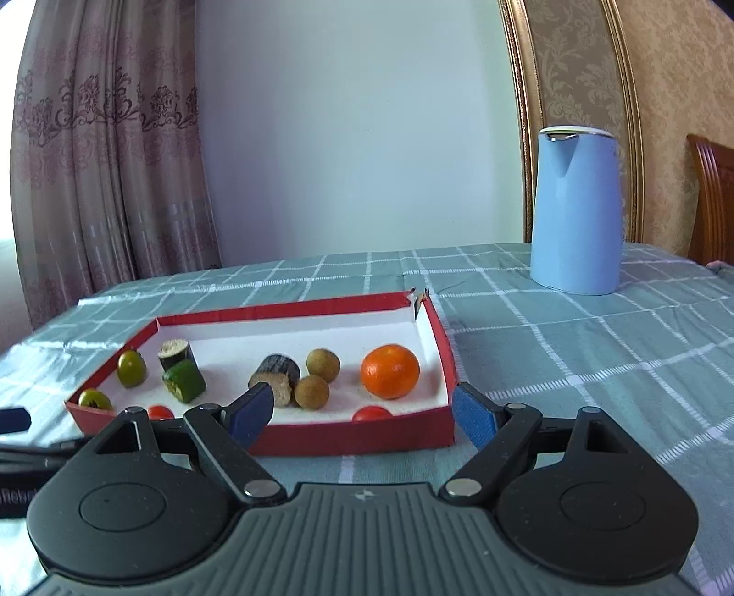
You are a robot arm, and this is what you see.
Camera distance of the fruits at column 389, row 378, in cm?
About 24.6 cm from the camera.
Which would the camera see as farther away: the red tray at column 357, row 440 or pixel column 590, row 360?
It's pixel column 590, row 360.
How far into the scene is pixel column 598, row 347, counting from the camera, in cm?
It's about 27.8 cm away.
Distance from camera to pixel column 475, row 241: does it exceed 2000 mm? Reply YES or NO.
NO
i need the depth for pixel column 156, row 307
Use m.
Estimated at 0.514 m.
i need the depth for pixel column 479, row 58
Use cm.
The camera is 85.1 cm from pixel column 479, row 58.
